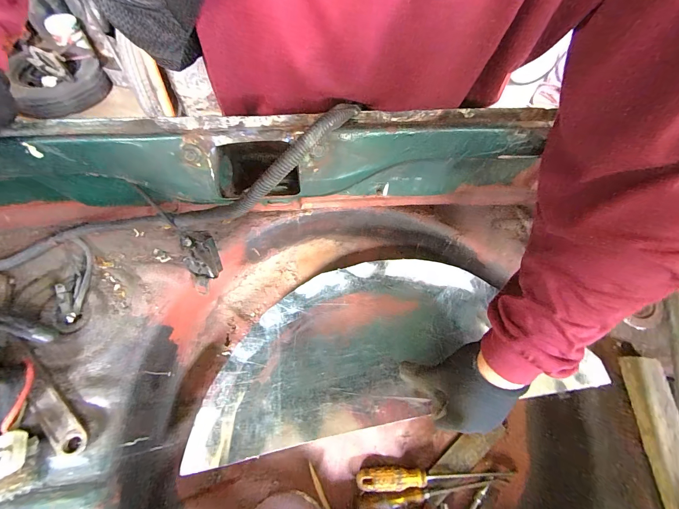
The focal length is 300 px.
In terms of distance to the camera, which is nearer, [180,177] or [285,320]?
[180,177]

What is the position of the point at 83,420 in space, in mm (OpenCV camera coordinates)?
(-307, 199, 362)

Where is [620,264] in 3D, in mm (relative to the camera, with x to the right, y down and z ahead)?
(223, 8, 240)

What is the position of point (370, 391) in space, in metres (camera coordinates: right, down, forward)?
(0.043, 0.190, 0.418)

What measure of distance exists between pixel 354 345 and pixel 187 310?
267 millimetres

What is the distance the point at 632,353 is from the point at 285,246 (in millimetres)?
566

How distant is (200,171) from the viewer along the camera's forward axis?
26.0cm

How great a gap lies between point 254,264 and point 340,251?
17.3cm

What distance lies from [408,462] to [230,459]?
267 mm

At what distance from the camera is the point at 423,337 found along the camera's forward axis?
46.5 cm

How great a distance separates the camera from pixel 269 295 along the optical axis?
0.589m

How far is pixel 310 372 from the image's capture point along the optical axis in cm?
45.7

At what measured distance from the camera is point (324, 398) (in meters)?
0.423

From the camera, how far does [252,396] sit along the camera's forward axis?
46.1cm

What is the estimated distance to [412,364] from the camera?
16.99 inches

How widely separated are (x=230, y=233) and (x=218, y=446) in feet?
1.022

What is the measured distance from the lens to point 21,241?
0.457 m

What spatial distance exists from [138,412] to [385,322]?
36.9 cm

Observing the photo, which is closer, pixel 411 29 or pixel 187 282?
pixel 411 29

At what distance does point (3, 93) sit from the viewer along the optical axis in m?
0.239

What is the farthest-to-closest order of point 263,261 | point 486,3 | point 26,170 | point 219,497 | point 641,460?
1. point 263,261
2. point 219,497
3. point 641,460
4. point 26,170
5. point 486,3

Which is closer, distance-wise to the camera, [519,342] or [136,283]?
[519,342]

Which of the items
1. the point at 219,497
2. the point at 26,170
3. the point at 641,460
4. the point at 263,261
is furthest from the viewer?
the point at 263,261
